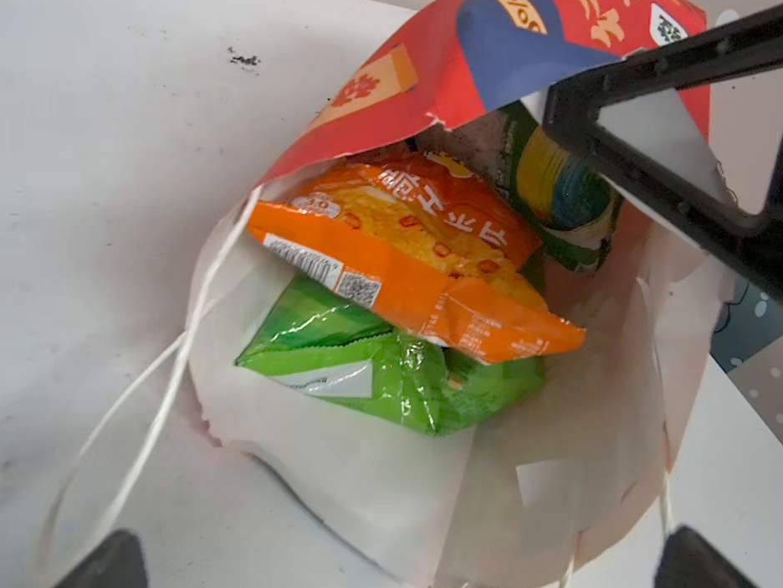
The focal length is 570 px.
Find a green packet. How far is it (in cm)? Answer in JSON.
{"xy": [325, 348], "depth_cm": 27.8}
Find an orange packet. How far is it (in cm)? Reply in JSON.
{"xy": [397, 229], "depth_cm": 22.1}
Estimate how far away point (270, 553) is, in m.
0.24
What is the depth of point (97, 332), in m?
0.27
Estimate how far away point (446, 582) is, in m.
0.27
